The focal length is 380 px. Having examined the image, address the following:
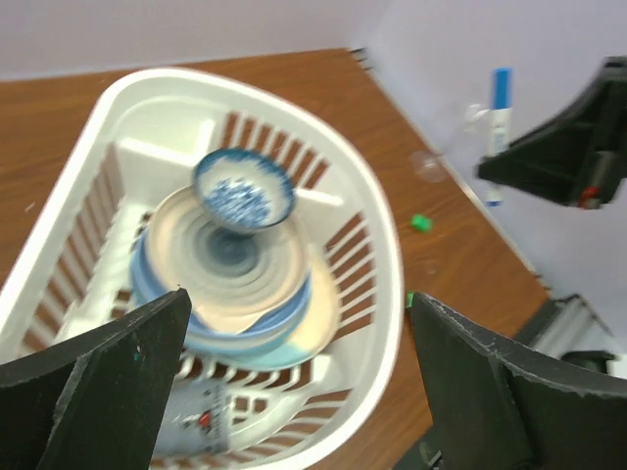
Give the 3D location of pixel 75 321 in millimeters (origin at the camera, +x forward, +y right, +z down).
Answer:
(365, -236, 81)

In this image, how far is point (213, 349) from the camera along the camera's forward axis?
371 mm

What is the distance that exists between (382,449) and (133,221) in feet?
1.40

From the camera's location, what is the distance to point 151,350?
0.11 metres

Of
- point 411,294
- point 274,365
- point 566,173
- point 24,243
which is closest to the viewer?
point 566,173

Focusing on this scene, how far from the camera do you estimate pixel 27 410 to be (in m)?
0.07

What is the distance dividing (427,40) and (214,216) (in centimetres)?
67.7

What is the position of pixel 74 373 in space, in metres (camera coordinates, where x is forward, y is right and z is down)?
(0.078, -0.050, 0.028)

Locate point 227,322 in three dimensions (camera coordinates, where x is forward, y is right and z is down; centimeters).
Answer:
(38.4, -9.3, 8.5)

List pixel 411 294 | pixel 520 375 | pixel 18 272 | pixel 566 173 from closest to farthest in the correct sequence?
pixel 520 375 < pixel 18 272 < pixel 566 173 < pixel 411 294

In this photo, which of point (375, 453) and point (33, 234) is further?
point (375, 453)

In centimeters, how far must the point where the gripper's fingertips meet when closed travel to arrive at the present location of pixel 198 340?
25.8

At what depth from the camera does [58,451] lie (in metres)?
0.07

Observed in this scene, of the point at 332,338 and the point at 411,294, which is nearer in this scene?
the point at 332,338

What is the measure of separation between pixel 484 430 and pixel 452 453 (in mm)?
26

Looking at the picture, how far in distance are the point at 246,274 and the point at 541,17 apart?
666 millimetres

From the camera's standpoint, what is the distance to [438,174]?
794 mm

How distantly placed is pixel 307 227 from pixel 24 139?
1.262 feet

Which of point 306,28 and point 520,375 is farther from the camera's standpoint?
point 306,28

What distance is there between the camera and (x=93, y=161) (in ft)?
1.16

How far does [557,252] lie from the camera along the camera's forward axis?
0.77 m

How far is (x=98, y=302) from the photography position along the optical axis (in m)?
0.42

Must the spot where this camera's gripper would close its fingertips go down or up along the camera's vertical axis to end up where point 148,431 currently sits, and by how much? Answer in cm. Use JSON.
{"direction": "down", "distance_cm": 3.3}

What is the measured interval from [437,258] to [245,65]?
0.51 m

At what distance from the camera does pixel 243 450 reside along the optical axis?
0.37 metres

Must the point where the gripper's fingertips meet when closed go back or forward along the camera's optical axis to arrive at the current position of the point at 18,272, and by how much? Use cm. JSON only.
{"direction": "forward", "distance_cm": 12.3}

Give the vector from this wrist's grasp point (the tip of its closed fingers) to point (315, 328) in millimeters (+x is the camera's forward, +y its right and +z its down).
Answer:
(310, 4, 84)
